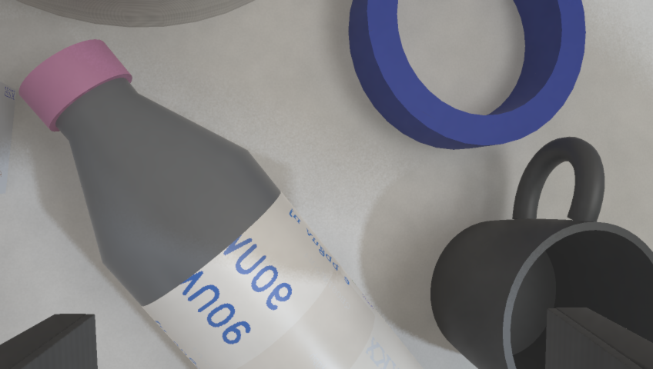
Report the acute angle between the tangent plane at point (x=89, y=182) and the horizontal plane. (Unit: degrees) about 52 deg
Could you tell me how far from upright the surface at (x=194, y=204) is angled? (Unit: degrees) about 82 deg
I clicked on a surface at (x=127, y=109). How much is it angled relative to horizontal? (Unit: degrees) about 37 deg
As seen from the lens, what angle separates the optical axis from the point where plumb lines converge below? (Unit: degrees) about 15 deg
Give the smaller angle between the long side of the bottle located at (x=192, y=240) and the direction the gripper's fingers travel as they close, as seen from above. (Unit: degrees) about 52 deg
